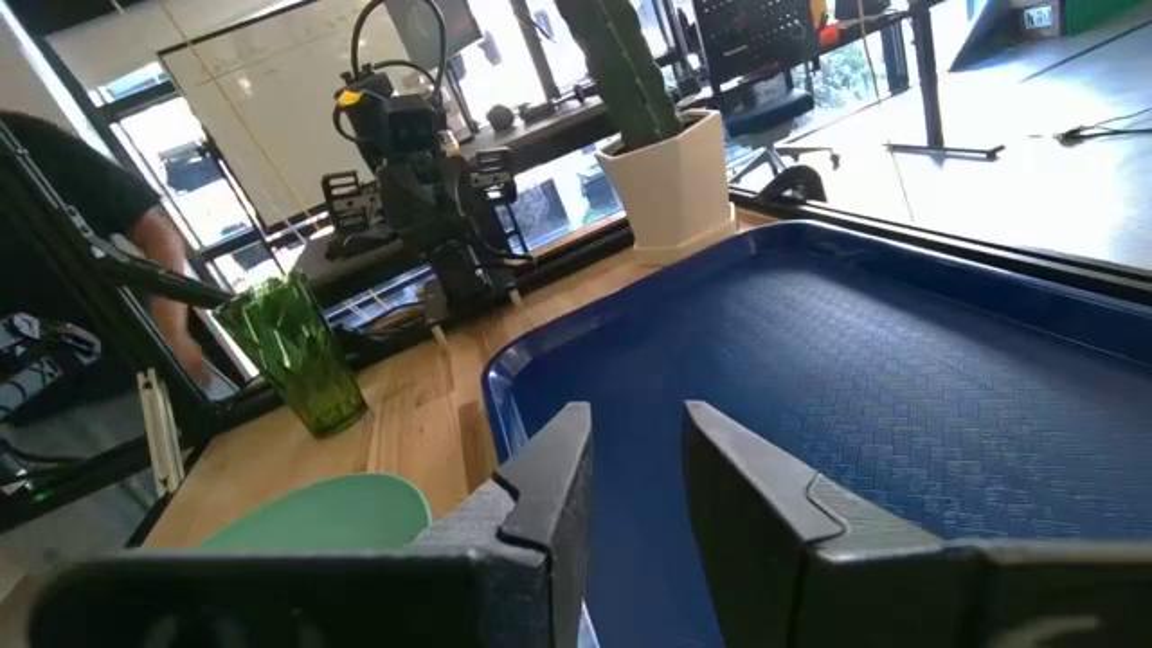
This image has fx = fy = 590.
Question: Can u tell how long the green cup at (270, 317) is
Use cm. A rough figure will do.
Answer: Best guess, 17 cm.

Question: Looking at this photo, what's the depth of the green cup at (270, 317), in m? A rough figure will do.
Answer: The camera is 0.56 m from the green cup at (270, 317).

